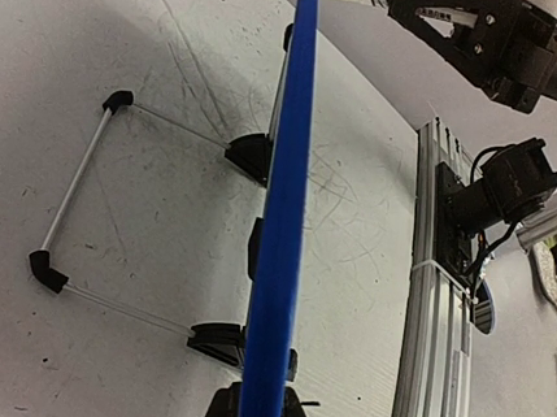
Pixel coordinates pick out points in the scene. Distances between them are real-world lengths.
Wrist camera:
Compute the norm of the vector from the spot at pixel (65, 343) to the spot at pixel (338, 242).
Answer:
approx. 26.3 cm
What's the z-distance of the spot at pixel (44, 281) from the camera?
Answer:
approx. 21.6 cm
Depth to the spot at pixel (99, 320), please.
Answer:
approx. 23.1 cm
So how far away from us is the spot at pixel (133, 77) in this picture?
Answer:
approx. 32.8 cm
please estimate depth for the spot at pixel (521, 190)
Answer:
approx. 46.0 cm
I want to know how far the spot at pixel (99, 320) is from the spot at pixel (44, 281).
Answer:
approx. 3.8 cm
